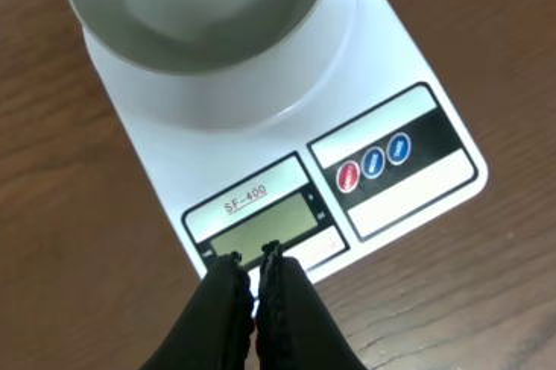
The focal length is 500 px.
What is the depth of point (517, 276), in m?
0.247
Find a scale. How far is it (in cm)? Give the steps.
Location: (327, 179)
Endpoints: (151, 181), (417, 48)
Apparent span = √((417 − 151)² + (181 − 48)²) = 297 px
Physical span ≈ 15.2 cm
Distance = focal length × physical span / apparent span = 500 × 15.2 / 297 = 25.6 cm
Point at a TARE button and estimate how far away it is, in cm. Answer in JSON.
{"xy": [398, 147], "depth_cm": 24.6}
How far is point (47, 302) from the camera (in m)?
0.273
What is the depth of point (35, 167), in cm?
28.7
